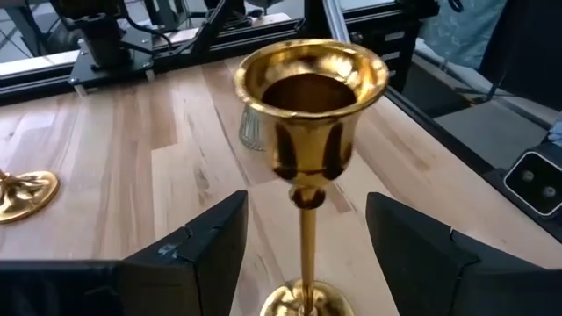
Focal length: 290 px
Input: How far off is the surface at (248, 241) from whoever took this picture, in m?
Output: 0.282 m
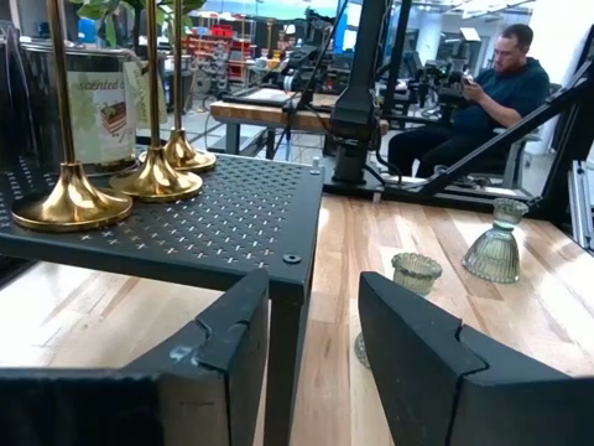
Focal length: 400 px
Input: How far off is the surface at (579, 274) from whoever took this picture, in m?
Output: 0.627 m
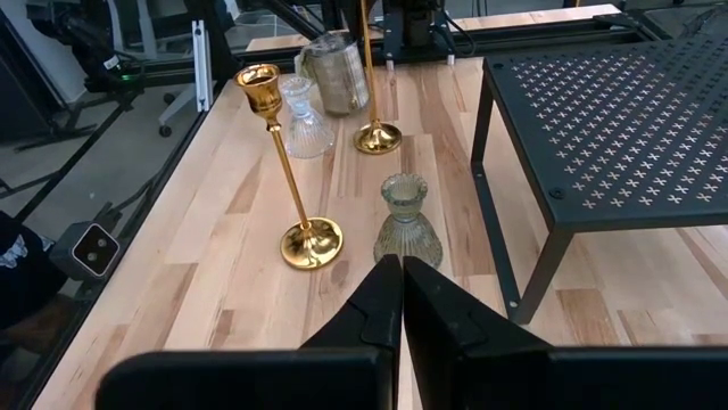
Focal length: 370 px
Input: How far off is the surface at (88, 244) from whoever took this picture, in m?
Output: 0.371 m
